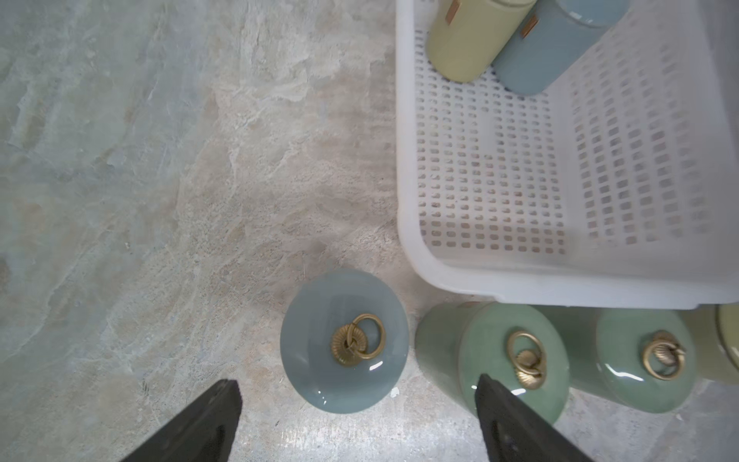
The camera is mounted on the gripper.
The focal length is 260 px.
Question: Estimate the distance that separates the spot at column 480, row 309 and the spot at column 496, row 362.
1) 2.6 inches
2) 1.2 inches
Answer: 2

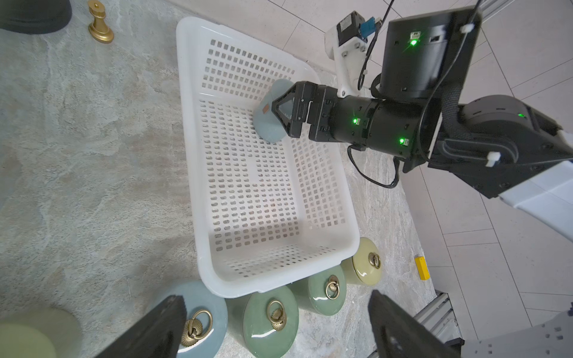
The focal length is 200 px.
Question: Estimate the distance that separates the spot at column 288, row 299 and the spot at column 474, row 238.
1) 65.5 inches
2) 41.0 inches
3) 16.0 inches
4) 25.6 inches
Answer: 4

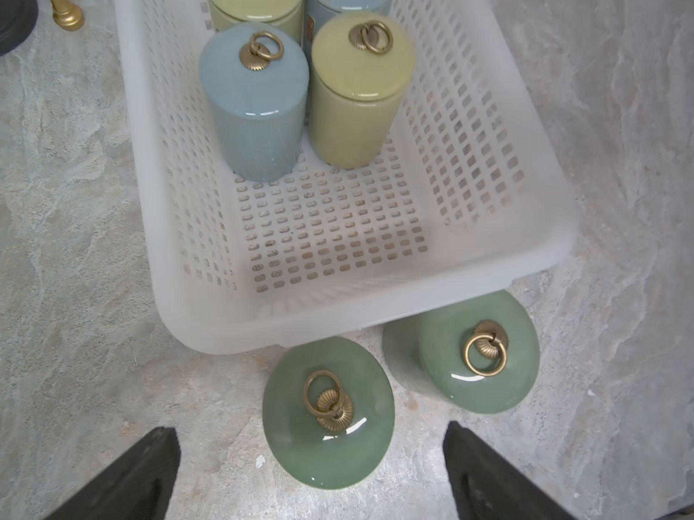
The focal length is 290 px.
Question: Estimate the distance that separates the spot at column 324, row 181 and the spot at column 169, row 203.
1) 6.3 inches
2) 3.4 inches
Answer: 1

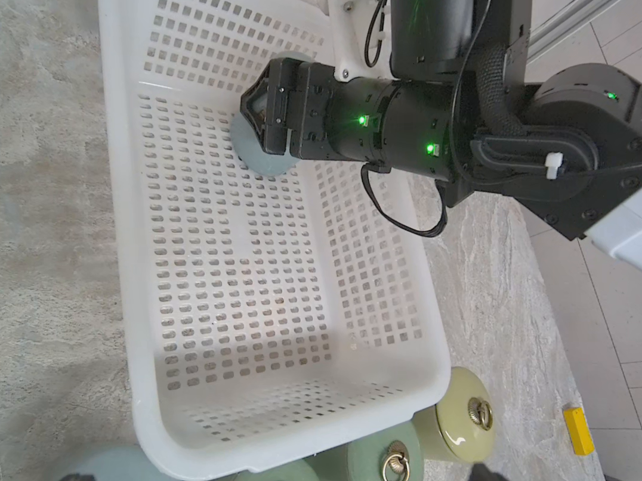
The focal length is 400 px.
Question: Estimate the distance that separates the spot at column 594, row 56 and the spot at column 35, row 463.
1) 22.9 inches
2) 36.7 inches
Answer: 2

